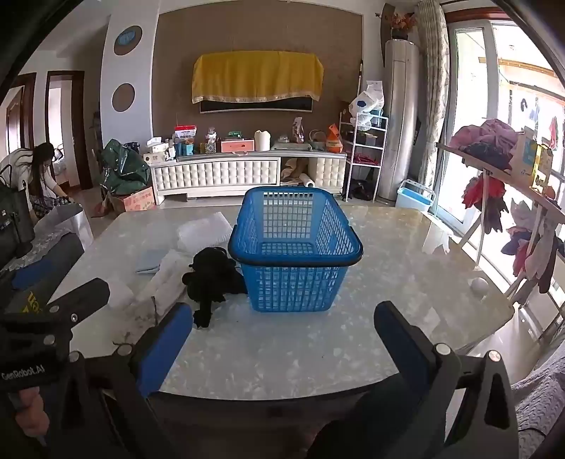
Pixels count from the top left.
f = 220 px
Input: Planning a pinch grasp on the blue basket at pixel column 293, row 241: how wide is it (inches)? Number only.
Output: 6.6
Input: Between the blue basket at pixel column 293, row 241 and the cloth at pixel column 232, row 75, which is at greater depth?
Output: cloth
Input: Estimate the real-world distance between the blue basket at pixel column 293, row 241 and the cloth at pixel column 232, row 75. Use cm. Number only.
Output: 171.3
